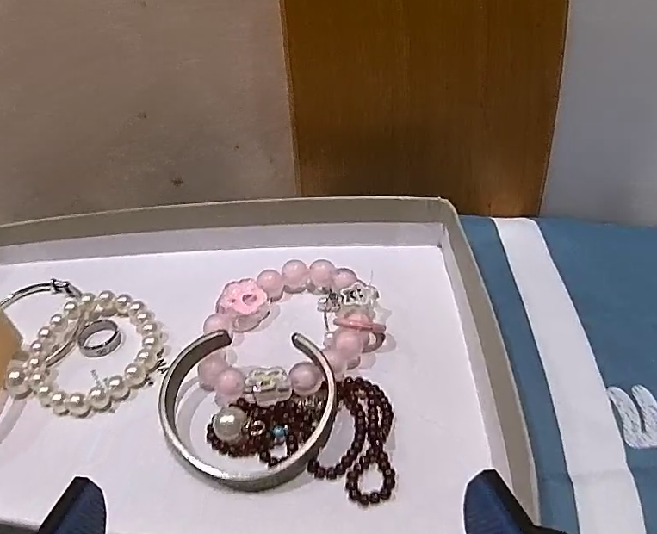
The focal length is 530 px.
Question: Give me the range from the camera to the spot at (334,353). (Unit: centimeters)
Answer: The camera is 21.4 cm from the spot at (334,353).

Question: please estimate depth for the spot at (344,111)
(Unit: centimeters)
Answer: It's 30.7 cm away.

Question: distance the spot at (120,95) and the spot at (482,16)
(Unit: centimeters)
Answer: My estimate is 22.6 cm.

